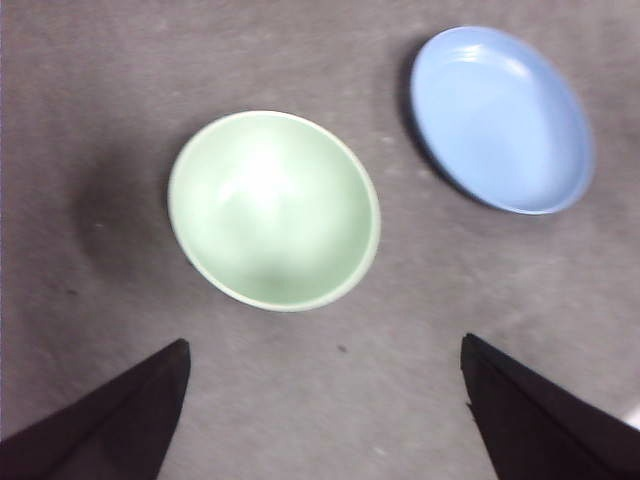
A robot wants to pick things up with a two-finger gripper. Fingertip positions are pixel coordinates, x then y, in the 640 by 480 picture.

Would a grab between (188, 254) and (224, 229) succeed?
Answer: No

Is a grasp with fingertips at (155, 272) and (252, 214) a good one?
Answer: Yes

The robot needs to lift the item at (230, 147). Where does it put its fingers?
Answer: [[150, 179], [259, 223]]

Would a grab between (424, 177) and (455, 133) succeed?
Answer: Yes

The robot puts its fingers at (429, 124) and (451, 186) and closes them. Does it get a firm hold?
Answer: No

